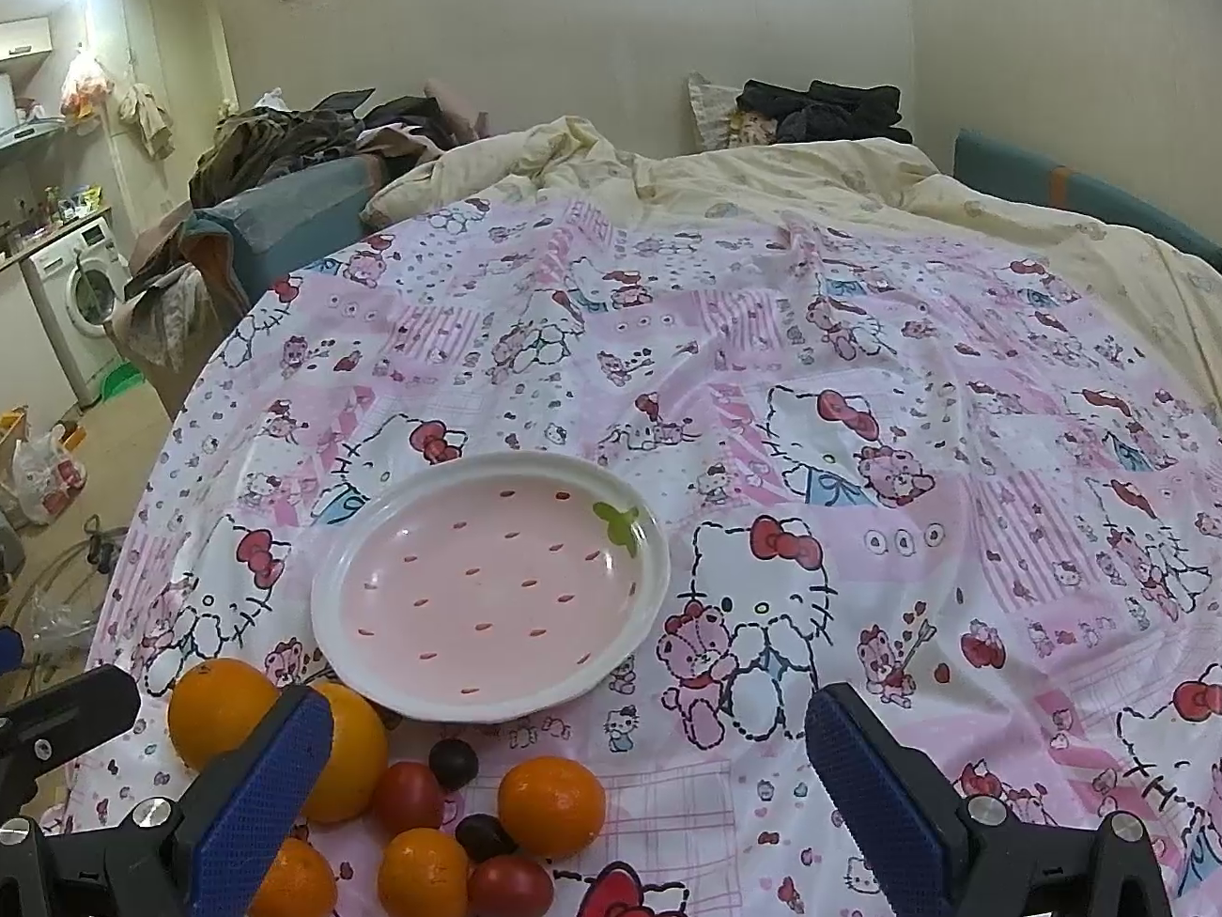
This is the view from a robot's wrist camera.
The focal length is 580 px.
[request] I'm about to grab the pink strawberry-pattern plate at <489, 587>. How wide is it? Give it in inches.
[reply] 8 inches
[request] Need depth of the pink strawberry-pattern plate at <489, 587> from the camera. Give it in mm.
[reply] 334 millimetres
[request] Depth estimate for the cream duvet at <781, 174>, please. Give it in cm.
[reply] 106 centimetres
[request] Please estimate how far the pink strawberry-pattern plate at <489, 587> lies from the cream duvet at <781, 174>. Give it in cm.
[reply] 121 centimetres
